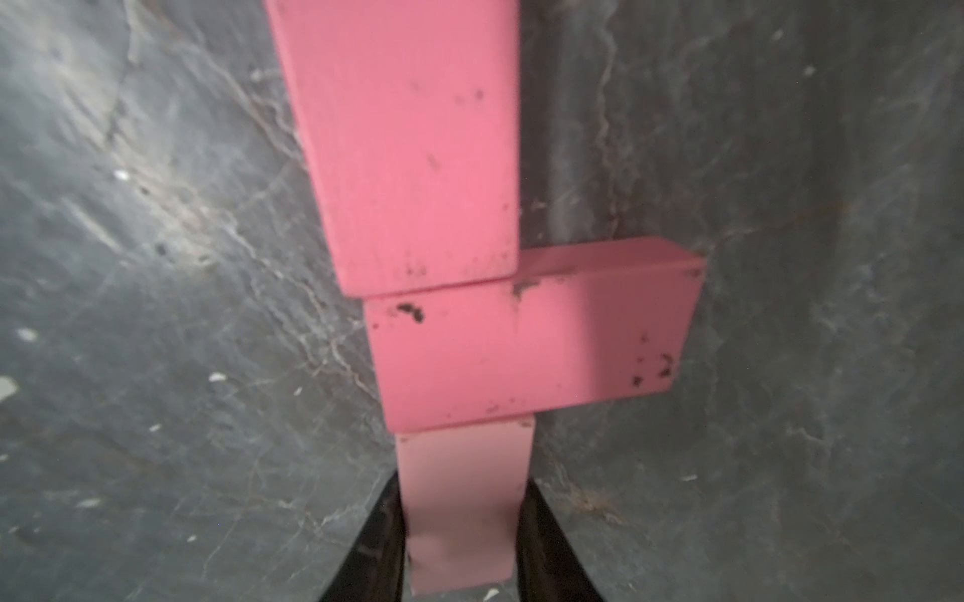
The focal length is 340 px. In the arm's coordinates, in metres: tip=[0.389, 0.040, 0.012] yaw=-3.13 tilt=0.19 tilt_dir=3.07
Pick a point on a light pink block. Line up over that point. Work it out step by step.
Light pink block: pixel (464, 484)
Going straight down, the gripper lands at: (466, 494)
Gap right in the picture ~ -0.003 m
Gap up in the picture ~ 0.020 m
Picture right, in the arm's axes = (cos(yaw), sin(yaw)) = (cos(-3.13), sin(-3.13)) = (-1.000, -0.012)
Picture up, in the arm's axes = (-sin(yaw), cos(yaw)) = (0.012, -1.000)
Move = gap right * picture right + gap up * picture up = -0.003 * (-1.000, -0.012) + 0.020 * (0.012, -1.000) = (0.003, -0.020) m
Target = tip + move = (0.389, 0.040) + (0.003, -0.020) = (0.392, 0.020) m
Length of the move = sqrt(0.003**2 + (-0.020)**2) = 0.02022 m
Lined up already (within 0.02 m)? 0.02022 >= 0.02, so no
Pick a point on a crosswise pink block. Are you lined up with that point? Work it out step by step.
Crosswise pink block: pixel (525, 343)
Going straight down, the gripper lands at: (466, 494)
Gap right in the picture ~ 0.009 m
Gap up in the picture ~ 0.055 m
Picture right, in the arm's axes = (cos(yaw), sin(yaw)) = (cos(-3.13), sin(-3.13)) = (-1.000, -0.012)
Picture up, in the arm's axes = (-sin(yaw), cos(yaw)) = (0.012, -1.000)
Move = gap right * picture right + gap up * picture up = 0.009 * (-1.000, -0.012) + 0.055 * (0.012, -1.000) = (-0.008, -0.055) m
Target = tip + move = (0.389, 0.040) + (-0.008, -0.055) = (0.381, -0.015) m
Length of the move = sqrt((-0.008)**2 + (-0.055)**2) = 0.056 m
Lined up (within 0.02 m)? 0.056 >= 0.02, so no
